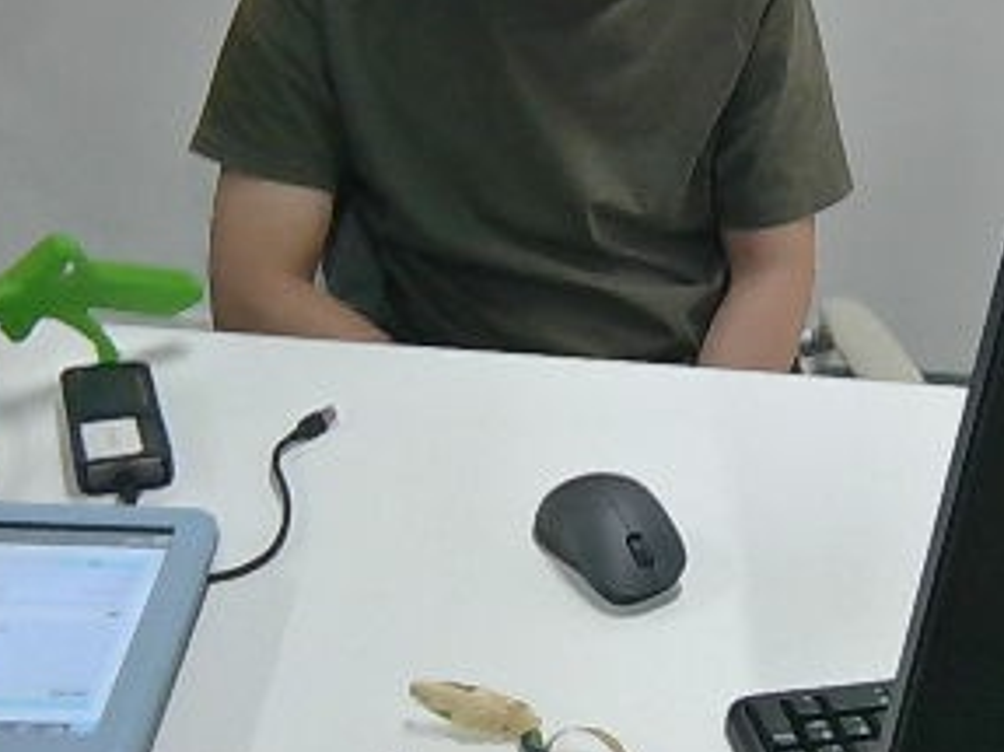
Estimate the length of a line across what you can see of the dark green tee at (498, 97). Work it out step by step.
Real size ≈ 49.6 cm
Edge pixels: (216, 76), (833, 122)
Size in the image = √((833 − 216)² + (122 − 76)²) = 619 px
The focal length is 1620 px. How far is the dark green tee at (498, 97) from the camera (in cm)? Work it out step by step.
Distance from the camera = focal length × real size ÷ size in the image = 1620 × 49.6 ÷ 619 = 129.8 cm
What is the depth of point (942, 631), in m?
0.521
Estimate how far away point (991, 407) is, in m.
0.471
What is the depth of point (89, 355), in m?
1.071
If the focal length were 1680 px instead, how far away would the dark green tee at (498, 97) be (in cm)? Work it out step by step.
Distance from the camera = focal length × real size ÷ size in the image = 1680 × 49.6 ÷ 619 = 134.6 cm
